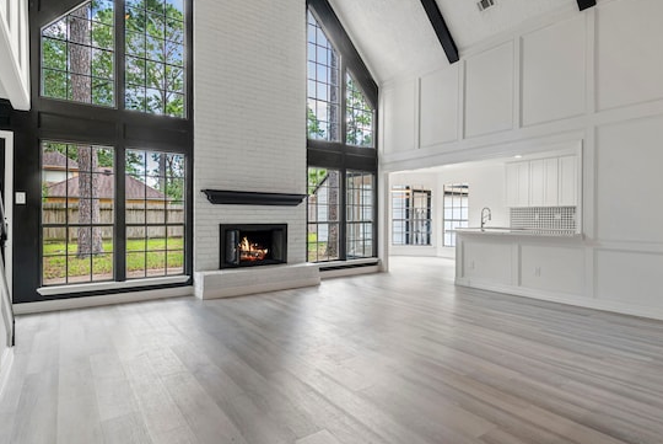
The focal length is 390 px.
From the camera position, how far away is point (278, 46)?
702 cm

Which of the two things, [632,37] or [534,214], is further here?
[534,214]

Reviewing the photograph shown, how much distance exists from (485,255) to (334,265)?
294cm

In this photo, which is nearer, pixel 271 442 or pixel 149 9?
pixel 271 442

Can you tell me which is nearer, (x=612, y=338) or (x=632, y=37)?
(x=612, y=338)

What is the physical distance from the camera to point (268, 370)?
307 cm

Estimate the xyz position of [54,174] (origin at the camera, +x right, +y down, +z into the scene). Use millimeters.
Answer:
(-3680, -630, 5292)

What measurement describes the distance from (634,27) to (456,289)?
435 cm

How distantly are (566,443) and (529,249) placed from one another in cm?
444

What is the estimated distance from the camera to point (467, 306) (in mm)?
5209

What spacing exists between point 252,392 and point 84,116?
15.6 feet

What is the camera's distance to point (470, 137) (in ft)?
22.1

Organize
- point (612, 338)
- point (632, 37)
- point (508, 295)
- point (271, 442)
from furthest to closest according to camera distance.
point (508, 295) > point (632, 37) > point (612, 338) > point (271, 442)

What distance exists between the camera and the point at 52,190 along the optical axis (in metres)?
5.26

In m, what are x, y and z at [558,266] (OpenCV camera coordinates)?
(3.36, 0.66, 5.58)

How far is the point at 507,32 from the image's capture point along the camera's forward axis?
620 centimetres

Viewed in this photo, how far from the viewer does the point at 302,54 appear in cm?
735

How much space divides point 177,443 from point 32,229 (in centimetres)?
435

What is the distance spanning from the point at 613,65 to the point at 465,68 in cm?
237

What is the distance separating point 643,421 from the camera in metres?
2.23

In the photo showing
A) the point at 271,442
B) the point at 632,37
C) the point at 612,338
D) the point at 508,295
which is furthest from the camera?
the point at 508,295

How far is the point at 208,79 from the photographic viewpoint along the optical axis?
248 inches

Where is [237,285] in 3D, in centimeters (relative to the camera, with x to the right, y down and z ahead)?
(-146, 100, 605)
